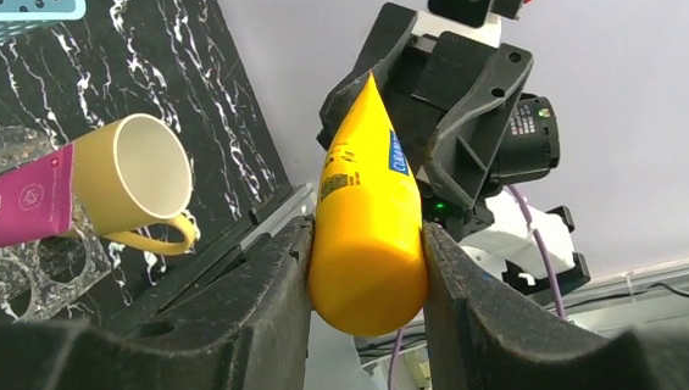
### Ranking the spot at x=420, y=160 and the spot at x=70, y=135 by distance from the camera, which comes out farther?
the spot at x=70, y=135

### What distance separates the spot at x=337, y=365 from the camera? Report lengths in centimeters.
approx. 83.2 cm

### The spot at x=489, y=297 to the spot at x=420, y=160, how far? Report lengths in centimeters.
approx. 21.9 cm

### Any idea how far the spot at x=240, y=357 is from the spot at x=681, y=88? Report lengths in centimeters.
approx. 81.8 cm

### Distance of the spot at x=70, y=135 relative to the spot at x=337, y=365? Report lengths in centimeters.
approx. 53.2 cm

